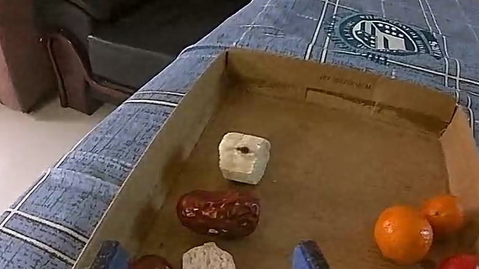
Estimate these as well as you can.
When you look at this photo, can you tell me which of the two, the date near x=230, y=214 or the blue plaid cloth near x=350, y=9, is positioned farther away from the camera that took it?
the blue plaid cloth
